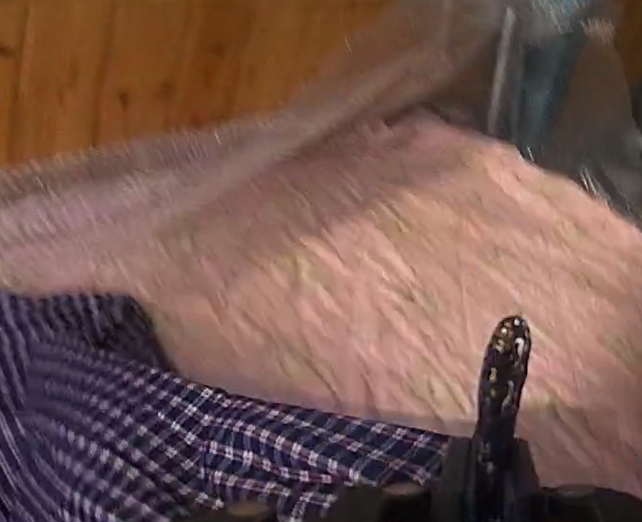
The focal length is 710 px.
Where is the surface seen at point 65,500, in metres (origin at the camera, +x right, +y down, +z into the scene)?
(-0.169, 0.146, 0.414)

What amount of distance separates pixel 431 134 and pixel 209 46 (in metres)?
0.422

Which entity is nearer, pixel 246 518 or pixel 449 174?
pixel 246 518

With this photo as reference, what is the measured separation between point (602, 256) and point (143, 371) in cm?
64.3

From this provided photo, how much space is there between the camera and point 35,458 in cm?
43.8

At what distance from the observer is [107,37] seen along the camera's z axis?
630mm

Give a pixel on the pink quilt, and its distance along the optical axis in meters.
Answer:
(436, 269), 0.771 meters

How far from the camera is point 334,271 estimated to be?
0.720 m

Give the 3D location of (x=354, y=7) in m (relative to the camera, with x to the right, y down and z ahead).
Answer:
(0.031, -0.318, 0.856)

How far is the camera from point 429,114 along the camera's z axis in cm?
104.7

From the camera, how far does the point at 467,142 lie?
3.465 ft

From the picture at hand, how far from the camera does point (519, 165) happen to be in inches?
42.25

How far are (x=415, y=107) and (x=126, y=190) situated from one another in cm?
47.3

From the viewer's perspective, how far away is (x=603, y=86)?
1148 mm

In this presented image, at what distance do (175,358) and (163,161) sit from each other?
25.1 cm

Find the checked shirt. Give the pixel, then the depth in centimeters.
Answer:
[8,412], 46.1 centimeters

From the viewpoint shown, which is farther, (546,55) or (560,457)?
(546,55)

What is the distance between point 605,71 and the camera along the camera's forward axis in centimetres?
113.6

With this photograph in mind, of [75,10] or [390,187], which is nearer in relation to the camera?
[75,10]
